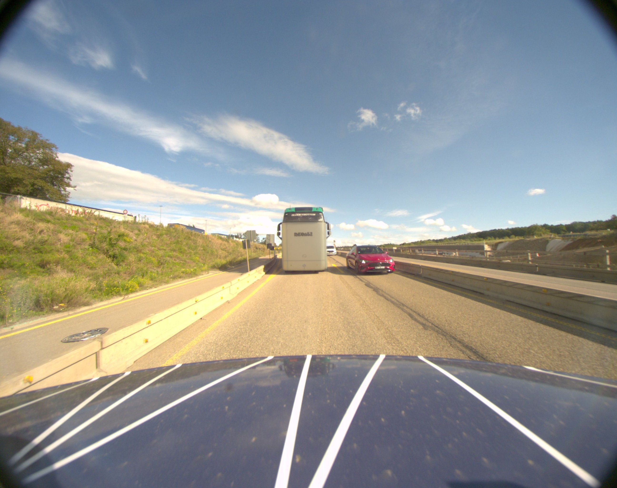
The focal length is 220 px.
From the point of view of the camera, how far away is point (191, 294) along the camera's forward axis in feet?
26.6

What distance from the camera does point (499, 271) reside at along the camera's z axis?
13448 mm

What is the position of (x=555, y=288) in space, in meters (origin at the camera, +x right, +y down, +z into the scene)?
(8.47, 1.45, 7.46)

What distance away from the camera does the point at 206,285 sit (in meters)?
9.83

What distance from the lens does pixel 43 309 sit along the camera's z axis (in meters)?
5.29

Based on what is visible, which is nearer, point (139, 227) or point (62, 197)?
point (139, 227)

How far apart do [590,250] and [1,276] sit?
7217 centimetres

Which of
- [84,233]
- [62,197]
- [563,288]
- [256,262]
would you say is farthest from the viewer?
[62,197]

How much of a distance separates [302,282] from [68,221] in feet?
48.5

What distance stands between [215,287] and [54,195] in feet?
117

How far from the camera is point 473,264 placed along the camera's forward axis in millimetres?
16072

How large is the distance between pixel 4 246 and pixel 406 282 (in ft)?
51.3

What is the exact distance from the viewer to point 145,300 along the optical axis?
724cm

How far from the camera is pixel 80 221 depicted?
13580 mm

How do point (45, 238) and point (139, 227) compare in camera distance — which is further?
point (139, 227)

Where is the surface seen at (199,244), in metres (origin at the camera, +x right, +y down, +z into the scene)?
(-12.88, -0.20, 25.41)

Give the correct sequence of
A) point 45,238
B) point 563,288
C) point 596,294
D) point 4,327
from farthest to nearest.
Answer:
1. point 45,238
2. point 563,288
3. point 596,294
4. point 4,327

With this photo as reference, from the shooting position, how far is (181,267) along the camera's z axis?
600 inches

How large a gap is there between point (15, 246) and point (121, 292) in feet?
16.8

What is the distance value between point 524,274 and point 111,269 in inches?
821

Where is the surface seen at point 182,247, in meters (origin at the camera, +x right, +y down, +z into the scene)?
(-11.46, 0.09, 19.46)

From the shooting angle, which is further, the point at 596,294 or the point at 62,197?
the point at 62,197

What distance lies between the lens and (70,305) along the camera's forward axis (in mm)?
5708
